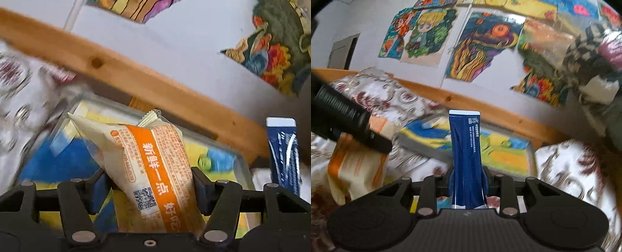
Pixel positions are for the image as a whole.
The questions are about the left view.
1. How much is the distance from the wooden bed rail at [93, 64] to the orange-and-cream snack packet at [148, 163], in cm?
Just about 29.6 centimetres.
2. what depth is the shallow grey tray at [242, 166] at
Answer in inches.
16.9 inches from the camera.
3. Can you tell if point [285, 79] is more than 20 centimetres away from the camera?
Yes.
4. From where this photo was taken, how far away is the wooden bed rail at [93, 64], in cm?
I'd say 36.5 centimetres.
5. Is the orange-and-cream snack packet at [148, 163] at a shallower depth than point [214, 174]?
Yes.
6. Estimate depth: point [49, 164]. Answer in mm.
269 millimetres.
